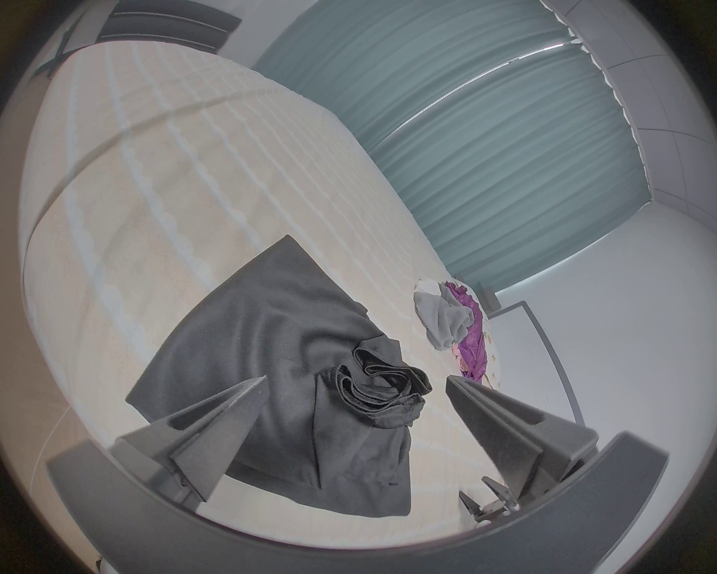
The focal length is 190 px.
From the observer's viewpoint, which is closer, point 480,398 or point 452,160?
point 480,398

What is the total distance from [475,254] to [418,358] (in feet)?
5.048

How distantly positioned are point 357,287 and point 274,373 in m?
0.204

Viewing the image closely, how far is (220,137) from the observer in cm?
21.0

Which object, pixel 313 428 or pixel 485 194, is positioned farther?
pixel 485 194

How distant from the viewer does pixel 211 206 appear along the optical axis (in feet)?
0.565

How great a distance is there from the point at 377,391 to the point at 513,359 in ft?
4.344

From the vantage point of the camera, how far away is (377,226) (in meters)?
0.549

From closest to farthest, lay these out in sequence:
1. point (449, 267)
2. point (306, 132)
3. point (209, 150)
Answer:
point (209, 150)
point (306, 132)
point (449, 267)

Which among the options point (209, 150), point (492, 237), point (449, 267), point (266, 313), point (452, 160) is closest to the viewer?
point (266, 313)

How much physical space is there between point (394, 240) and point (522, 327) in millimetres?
1267

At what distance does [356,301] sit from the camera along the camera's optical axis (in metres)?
0.306

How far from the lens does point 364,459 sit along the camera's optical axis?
164 millimetres

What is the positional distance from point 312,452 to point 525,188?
189.3 centimetres

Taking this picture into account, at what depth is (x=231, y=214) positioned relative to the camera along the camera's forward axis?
0.619 feet

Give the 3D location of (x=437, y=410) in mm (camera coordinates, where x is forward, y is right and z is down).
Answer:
(351, 169, 261)

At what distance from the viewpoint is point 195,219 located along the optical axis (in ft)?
0.498

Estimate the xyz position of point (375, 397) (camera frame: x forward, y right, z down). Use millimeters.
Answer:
(182, 18, 113)

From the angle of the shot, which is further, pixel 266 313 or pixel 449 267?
pixel 449 267

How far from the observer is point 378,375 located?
0.225m

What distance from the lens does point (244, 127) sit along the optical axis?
26.4 cm

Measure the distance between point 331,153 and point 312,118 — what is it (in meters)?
0.260

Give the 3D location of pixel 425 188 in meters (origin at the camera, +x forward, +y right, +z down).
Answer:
(1.390, 0.541, -0.787)
